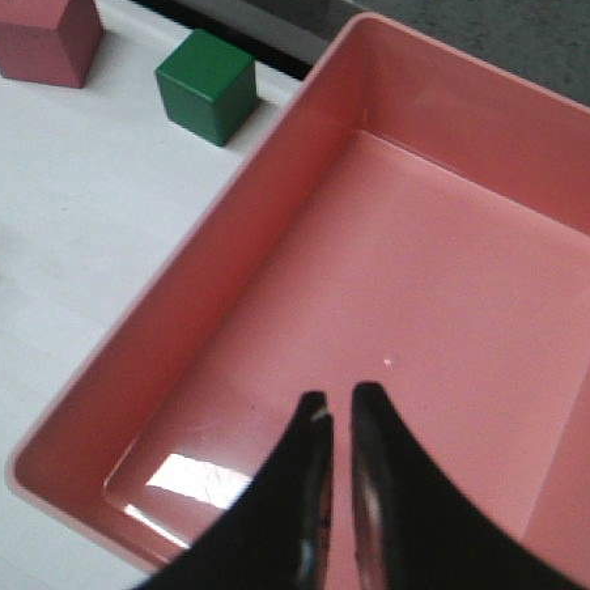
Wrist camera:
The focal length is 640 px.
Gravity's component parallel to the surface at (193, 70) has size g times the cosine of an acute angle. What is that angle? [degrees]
89°
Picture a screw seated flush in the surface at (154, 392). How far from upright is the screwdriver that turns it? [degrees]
85°
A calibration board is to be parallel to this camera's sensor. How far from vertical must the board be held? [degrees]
68°
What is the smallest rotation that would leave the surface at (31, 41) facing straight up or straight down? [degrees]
90°
